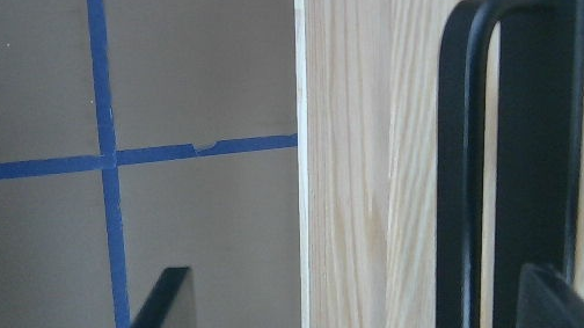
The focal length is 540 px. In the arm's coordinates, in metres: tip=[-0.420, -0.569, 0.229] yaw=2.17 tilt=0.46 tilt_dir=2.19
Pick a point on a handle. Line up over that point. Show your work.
Handle: at (538, 104)
Where the gripper would land: (187, 149)
Gap right in the image ≈ 0.061 m
Gap up in the image ≈ 0.048 m
Image right, in the arm's axes = (cos(yaw), sin(yaw)) = (cos(2.17), sin(2.17)) = (-0.564, 0.826)
Image up, in the arm's axes = (-sin(yaw), cos(yaw)) = (-0.826, -0.564)
Move = gap right · image right + gap up · image up = 0.061 · (-0.564, 0.826) + 0.048 · (-0.826, -0.564) = (-0.074, 0.023) m
New position = tip + move = (-0.420, -0.569) + (-0.074, 0.023) = (-0.494, -0.546) m
Distance to move = √((-0.074)² + 0.023²) = 0.077 m
Lined up to begin with (within 0.02 m)? 0.077 ≥ 0.02, so no
